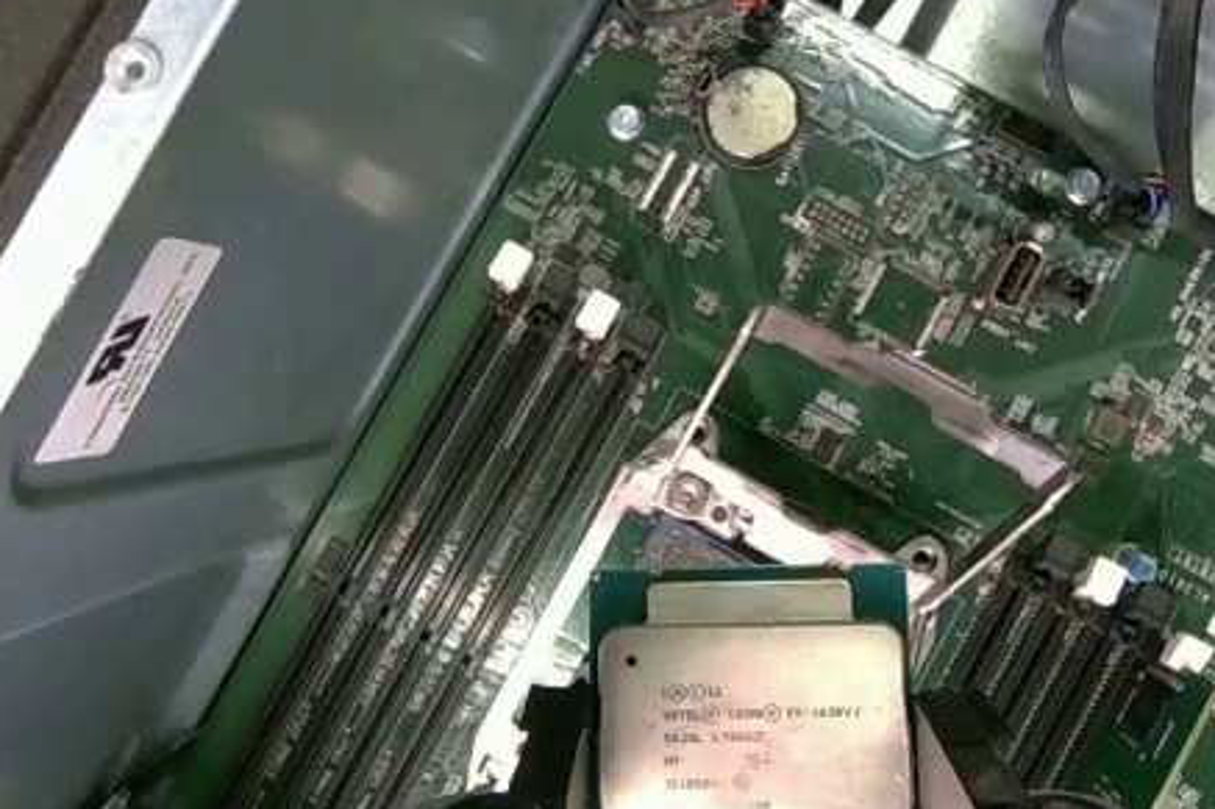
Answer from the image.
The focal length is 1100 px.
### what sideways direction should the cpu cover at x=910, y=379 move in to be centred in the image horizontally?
Left.

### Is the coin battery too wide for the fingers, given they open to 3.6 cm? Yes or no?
No.

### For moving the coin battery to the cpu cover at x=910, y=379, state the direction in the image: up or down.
Down.

